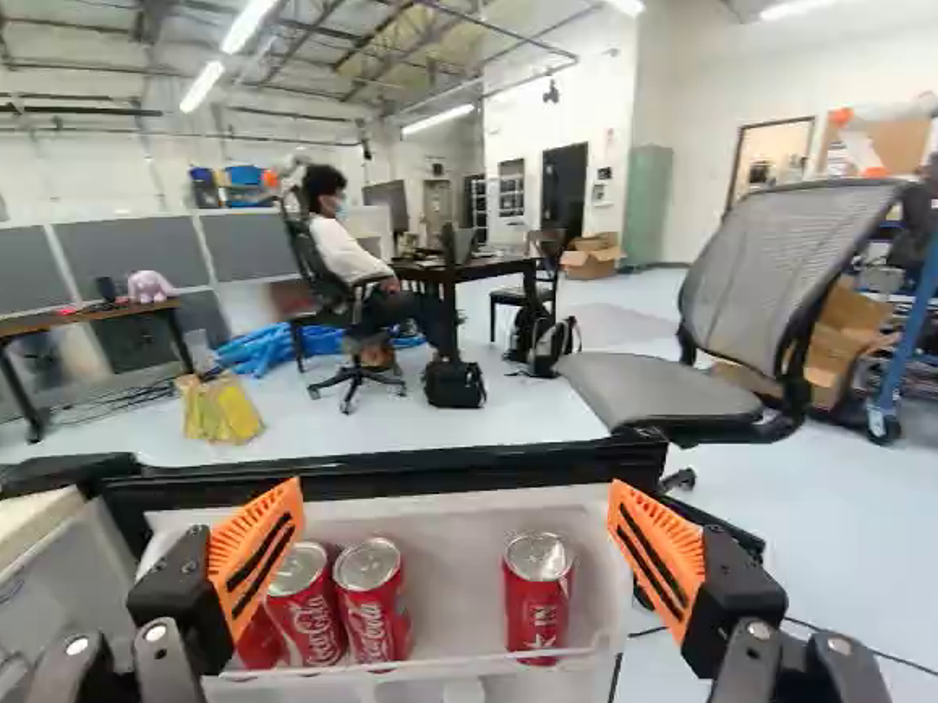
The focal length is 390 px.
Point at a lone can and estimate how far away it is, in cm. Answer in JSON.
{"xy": [538, 600], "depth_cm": 29.5}
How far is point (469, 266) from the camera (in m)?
2.281
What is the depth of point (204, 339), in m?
2.999
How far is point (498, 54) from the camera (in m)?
5.962
